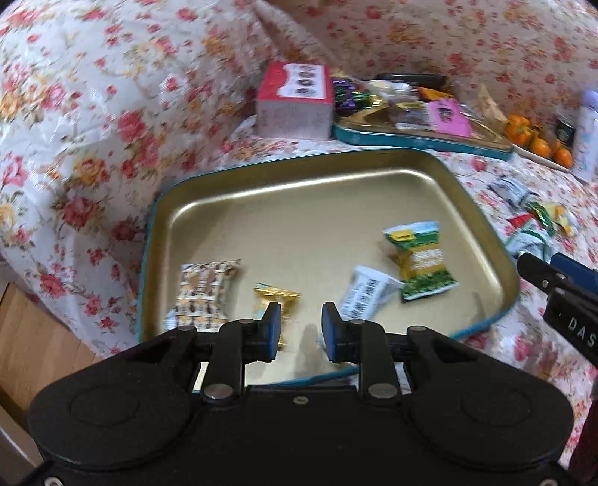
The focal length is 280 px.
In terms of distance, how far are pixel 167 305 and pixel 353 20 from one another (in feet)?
1.579

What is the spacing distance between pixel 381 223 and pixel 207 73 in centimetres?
24.7

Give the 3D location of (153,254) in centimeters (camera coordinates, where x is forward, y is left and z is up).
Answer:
(21.5, 12.8, -0.9)

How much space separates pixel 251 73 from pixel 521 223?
0.414 metres

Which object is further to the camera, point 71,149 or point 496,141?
point 496,141

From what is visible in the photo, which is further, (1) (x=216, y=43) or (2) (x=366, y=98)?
(2) (x=366, y=98)

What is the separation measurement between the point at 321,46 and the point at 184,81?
293mm

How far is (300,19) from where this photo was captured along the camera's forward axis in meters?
0.352

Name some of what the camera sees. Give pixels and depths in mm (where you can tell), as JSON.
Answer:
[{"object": "white barcoded packet", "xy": [368, 294], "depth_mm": 197}, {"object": "green-and-yellow packet", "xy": [421, 260], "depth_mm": 212}, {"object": "brown-and-white patterned packet", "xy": [204, 295], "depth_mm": 193}, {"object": "gold foil sweet", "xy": [279, 297]}]

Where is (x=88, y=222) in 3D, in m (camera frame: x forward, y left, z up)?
(0.169, 0.165, 0.016)

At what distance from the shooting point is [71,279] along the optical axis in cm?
14.8

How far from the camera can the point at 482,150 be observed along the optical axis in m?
0.330

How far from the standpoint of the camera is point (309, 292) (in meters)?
0.225

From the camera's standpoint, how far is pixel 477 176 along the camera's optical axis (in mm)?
323

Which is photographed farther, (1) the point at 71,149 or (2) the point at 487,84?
(2) the point at 487,84

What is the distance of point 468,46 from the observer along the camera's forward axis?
1.089 ft

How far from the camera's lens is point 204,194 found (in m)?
0.281

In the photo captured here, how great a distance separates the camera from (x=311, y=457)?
4.2 cm
